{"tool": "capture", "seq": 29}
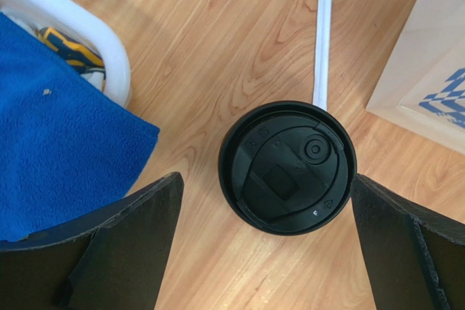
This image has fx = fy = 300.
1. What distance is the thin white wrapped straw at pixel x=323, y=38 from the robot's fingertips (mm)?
176
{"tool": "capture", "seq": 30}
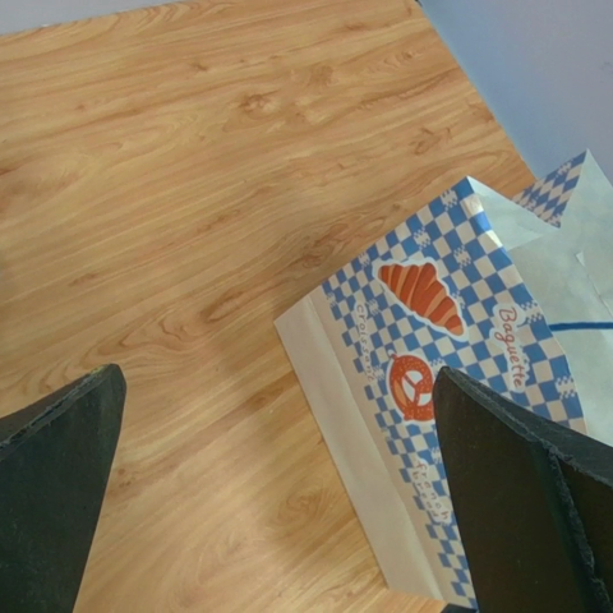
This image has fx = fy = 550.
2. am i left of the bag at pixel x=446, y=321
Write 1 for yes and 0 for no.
1
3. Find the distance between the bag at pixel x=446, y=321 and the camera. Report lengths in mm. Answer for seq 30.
367
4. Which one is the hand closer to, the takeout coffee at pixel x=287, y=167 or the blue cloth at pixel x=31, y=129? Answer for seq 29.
takeout coffee
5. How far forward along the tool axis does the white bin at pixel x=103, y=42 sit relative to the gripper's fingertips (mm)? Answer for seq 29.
73
